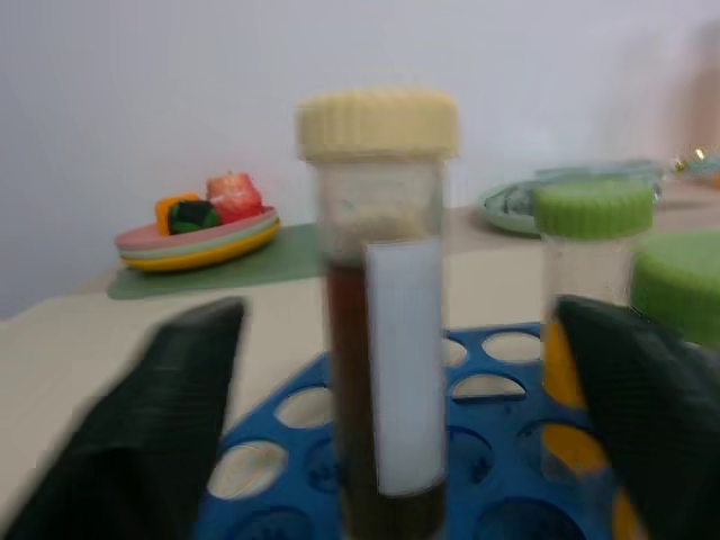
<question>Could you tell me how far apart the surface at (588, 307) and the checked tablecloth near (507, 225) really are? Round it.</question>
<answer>This image doesn't seem to have a checked tablecloth in it.</answer>
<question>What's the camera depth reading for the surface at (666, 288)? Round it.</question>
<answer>Around 8 cm.</answer>
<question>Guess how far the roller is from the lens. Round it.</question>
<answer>No roller in view, so I can't say.</answer>
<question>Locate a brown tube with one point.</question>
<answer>(380, 326)</answer>
